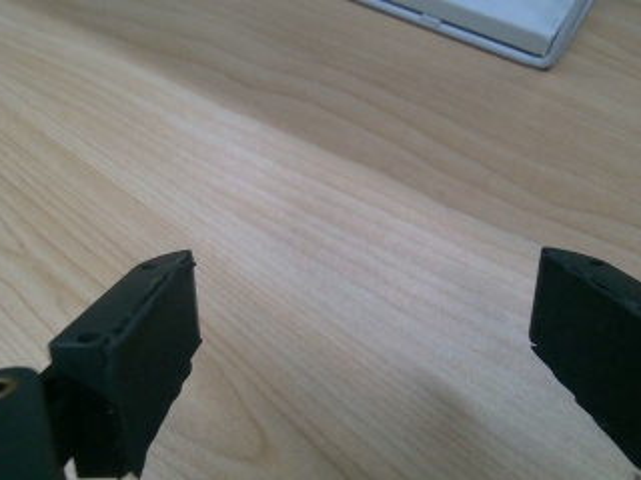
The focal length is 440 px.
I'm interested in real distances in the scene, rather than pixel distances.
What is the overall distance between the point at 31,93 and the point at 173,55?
0.202ft

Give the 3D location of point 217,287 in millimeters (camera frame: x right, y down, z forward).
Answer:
(-33, 15, 140)

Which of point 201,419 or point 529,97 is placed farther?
point 529,97

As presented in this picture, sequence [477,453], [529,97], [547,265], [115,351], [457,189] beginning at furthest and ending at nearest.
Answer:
[529,97] > [457,189] > [477,453] > [547,265] > [115,351]

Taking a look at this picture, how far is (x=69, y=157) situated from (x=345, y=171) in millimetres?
106

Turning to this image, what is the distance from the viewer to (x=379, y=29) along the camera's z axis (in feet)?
0.692

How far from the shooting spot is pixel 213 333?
13.2cm

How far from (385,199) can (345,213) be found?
16 millimetres

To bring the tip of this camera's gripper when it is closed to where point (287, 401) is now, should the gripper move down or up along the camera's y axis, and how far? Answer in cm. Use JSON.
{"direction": "down", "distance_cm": 3.9}

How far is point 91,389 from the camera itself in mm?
62

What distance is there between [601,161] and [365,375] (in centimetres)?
12.8

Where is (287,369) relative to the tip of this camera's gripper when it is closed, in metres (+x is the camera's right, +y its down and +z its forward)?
(-0.020, 0.031, 0.015)

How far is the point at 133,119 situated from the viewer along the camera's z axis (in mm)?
179

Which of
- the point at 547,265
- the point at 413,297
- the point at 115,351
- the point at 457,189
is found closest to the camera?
the point at 115,351

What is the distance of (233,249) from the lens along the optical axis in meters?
0.147

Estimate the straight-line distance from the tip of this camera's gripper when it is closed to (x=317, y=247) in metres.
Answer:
0.038

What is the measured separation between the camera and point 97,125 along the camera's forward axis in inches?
6.96

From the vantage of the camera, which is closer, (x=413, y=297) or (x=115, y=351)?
(x=115, y=351)

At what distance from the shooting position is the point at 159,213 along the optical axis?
0.155 metres

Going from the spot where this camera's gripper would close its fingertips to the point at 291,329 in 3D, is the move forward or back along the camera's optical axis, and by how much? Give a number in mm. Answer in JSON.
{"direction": "forward", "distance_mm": 21}

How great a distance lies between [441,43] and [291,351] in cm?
16.2

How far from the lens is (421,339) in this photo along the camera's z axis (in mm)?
132

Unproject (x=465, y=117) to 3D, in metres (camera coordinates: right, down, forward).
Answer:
(0.061, -0.051, 0.181)

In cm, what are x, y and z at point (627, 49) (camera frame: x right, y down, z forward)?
(14.8, -9.2, 20.6)

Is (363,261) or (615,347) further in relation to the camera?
(363,261)

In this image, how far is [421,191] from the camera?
6.32 inches

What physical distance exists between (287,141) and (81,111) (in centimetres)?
8.8
